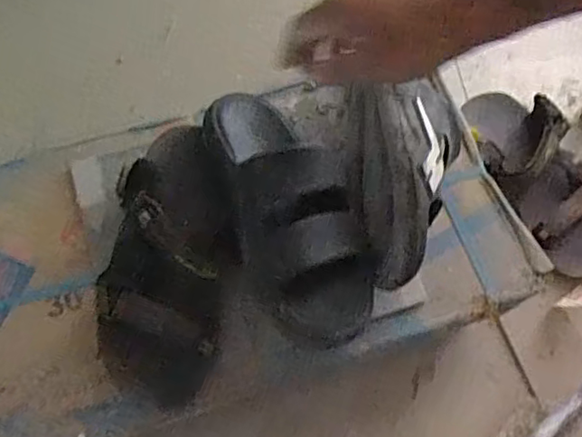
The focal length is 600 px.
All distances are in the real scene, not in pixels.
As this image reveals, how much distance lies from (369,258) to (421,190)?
0.073 m

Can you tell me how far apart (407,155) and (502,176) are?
1.031ft

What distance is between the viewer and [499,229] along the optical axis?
0.615m

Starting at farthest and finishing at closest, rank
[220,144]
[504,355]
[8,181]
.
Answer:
[504,355], [8,181], [220,144]

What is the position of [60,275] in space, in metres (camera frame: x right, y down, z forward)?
(-0.229, 0.057, 0.592)

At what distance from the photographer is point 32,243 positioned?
603mm

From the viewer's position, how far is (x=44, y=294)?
586 millimetres

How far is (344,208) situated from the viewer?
52.3 cm

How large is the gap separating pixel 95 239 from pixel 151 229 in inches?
4.15

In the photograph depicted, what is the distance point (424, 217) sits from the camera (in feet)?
1.661

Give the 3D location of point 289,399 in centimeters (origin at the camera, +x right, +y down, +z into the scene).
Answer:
(-0.2, 20.9, 68.8)

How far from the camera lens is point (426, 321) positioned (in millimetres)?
586

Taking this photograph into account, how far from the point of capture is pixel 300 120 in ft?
2.101

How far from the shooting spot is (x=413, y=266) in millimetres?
519

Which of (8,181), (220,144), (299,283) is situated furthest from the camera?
(8,181)

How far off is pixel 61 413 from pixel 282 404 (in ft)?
0.810

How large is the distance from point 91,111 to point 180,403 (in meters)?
0.478

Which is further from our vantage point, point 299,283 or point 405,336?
point 405,336

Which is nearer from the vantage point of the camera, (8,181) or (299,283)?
(299,283)

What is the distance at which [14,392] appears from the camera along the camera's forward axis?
55.4cm

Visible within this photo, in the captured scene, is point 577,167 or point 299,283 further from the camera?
point 577,167

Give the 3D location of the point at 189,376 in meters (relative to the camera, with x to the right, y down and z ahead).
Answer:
(-0.091, 0.141, 0.531)

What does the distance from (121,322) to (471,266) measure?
0.344 meters
